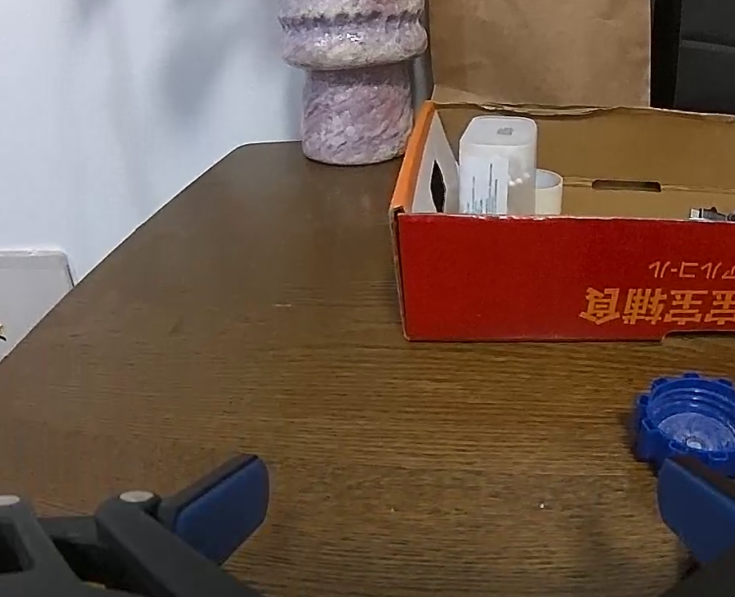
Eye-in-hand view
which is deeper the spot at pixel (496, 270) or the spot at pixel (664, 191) the spot at pixel (664, 191)
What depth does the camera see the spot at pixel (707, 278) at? about 25.8 centimeters
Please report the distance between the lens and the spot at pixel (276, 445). about 25.2 centimeters
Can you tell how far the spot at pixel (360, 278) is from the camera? about 36.9 centimeters
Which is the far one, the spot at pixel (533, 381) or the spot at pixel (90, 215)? the spot at pixel (90, 215)
